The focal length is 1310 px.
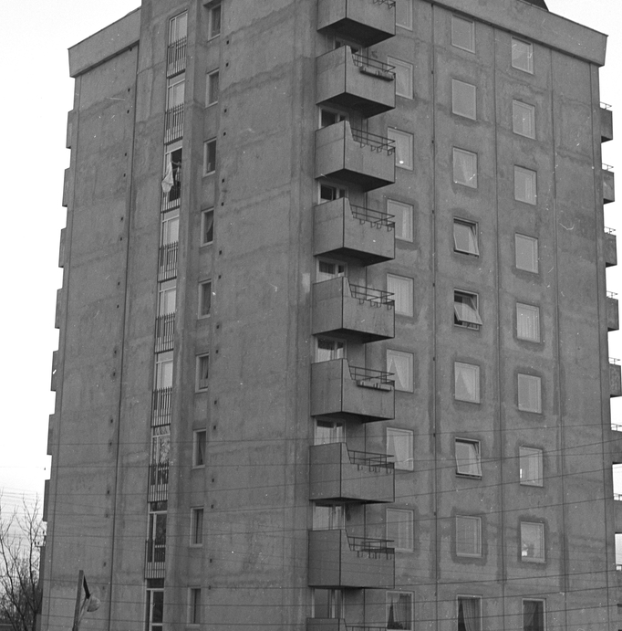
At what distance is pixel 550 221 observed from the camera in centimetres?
6095

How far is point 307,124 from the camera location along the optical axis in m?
52.3

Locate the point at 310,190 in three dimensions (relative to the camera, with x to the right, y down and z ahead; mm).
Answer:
(-17, -4987, 52011)

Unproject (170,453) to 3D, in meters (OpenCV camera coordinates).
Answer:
(-5.74, 5.60, 53.16)

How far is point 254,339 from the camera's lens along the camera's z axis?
51.5m

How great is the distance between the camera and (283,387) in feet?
164

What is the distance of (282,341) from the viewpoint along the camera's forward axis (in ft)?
165

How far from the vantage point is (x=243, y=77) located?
54564 millimetres

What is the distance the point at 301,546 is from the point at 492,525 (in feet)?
33.6

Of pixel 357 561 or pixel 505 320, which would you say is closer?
pixel 357 561

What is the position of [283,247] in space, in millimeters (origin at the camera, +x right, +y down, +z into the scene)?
(-1093, -2691, 51263)

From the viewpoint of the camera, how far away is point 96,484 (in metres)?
57.5

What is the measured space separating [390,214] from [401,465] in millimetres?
10374

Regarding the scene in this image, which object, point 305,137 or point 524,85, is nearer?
point 305,137

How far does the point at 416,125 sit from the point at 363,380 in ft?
40.1

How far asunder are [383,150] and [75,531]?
21.7m

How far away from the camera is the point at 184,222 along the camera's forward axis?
55.0m

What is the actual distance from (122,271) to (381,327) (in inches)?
529

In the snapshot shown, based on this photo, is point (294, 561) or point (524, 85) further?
point (524, 85)

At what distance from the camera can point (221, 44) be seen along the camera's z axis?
2210 inches

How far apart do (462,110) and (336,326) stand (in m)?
14.2
